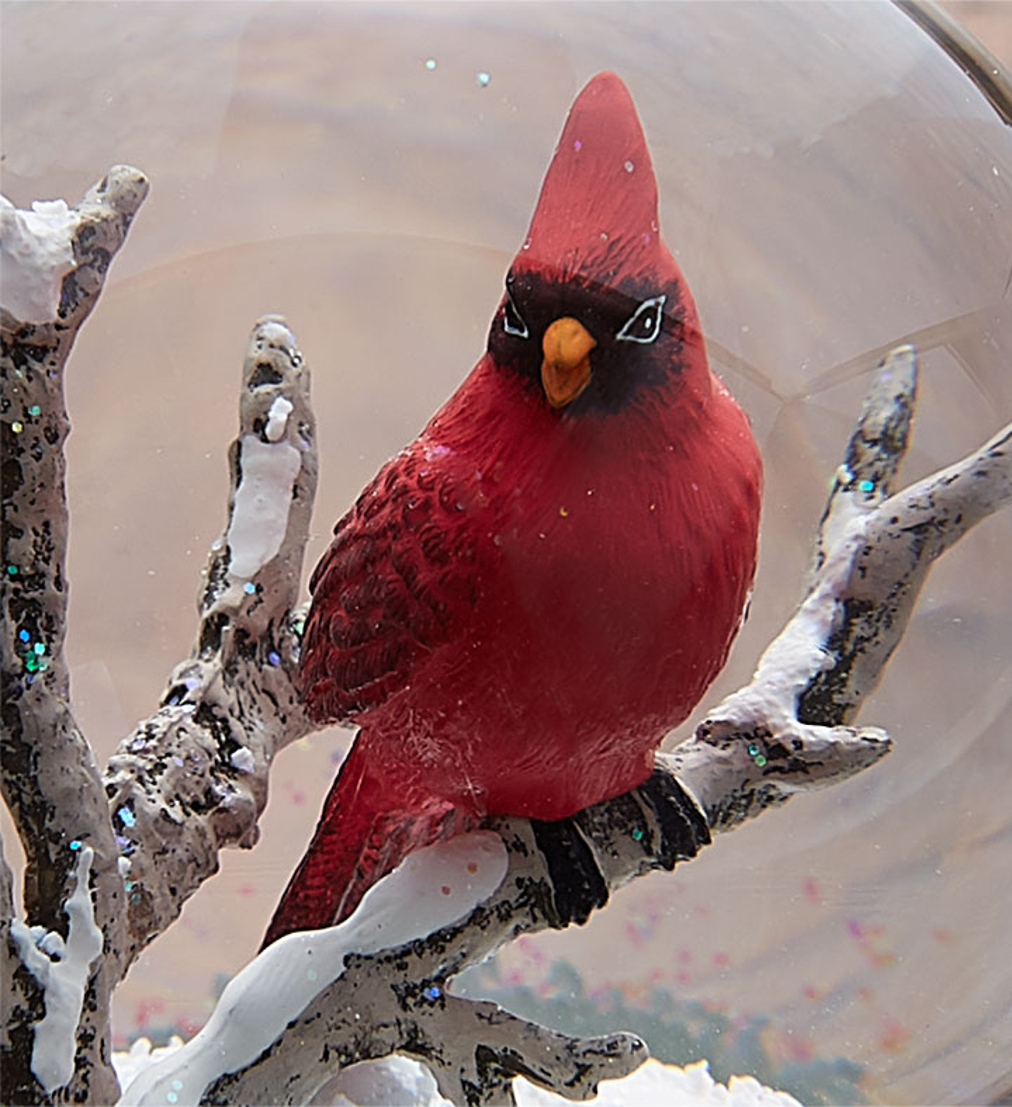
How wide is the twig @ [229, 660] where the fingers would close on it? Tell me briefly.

About 0.9 cm.

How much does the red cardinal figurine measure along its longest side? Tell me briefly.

5.6 cm or so.

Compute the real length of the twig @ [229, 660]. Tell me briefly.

I'd guess 5.5 cm.

